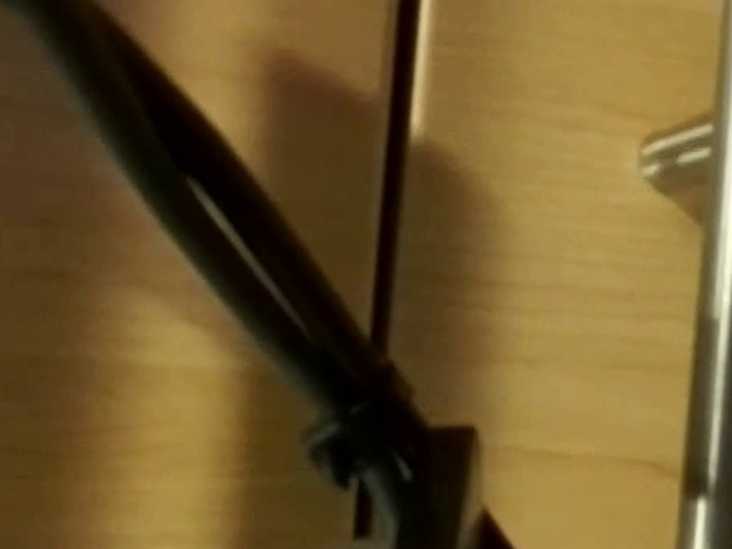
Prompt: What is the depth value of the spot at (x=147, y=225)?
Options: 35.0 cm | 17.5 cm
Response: 17.5 cm

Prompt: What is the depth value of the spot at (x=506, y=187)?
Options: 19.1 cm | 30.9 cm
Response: 19.1 cm

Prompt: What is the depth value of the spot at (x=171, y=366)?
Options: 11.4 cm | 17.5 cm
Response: 17.5 cm

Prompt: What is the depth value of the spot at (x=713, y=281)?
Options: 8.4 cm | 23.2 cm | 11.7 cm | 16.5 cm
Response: 16.5 cm

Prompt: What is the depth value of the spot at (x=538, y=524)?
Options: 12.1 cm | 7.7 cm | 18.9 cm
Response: 18.9 cm

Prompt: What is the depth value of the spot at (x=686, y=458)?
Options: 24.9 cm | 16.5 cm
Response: 16.5 cm

